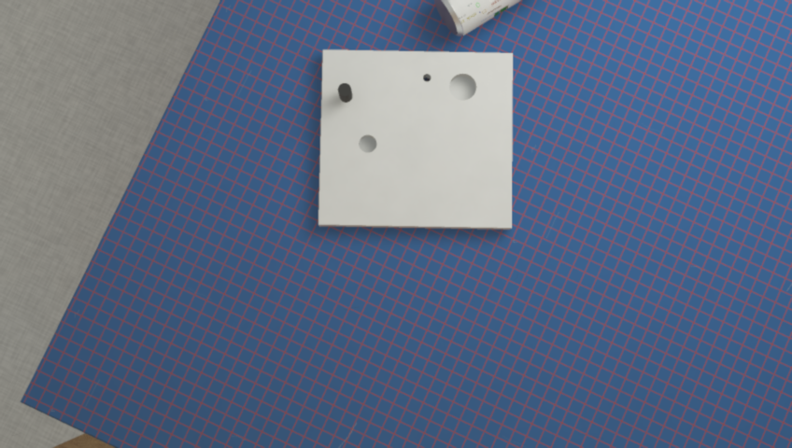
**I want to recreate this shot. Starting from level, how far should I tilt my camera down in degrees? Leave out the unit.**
85

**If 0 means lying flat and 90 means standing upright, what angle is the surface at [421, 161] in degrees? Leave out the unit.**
0

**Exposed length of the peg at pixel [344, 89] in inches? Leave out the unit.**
1

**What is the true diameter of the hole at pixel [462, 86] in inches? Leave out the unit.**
1

